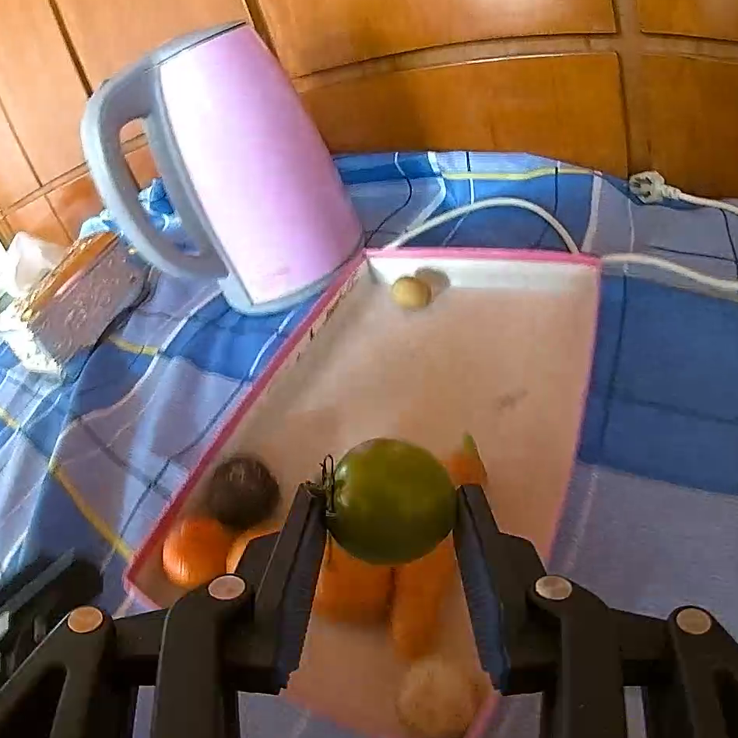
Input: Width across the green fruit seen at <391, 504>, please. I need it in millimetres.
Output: 29
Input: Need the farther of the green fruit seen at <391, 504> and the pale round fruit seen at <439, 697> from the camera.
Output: pale round fruit
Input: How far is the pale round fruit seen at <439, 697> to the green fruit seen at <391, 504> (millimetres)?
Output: 96
